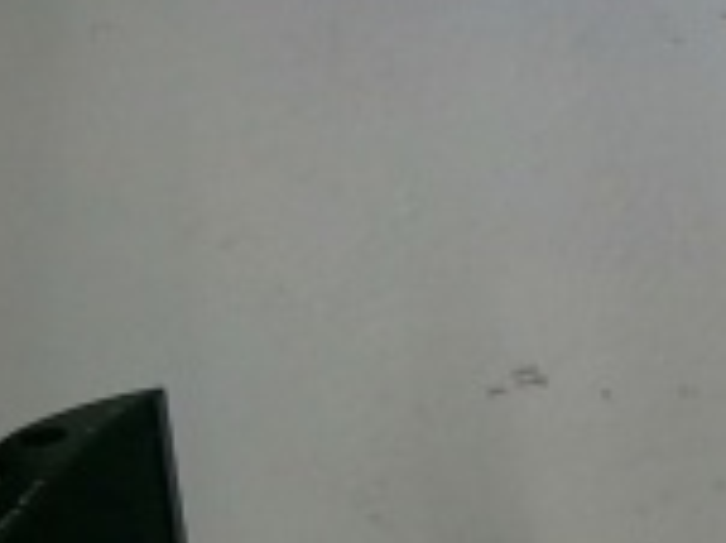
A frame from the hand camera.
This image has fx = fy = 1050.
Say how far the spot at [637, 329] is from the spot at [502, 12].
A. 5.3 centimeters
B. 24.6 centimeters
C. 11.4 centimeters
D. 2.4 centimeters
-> C.
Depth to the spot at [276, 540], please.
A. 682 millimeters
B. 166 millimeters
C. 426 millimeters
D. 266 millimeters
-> D.
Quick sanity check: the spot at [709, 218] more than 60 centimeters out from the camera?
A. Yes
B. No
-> B.
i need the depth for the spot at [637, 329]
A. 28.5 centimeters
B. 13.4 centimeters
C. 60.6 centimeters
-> A.
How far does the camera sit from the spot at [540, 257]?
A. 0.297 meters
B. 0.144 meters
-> A.
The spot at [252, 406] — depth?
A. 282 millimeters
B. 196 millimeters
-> A.
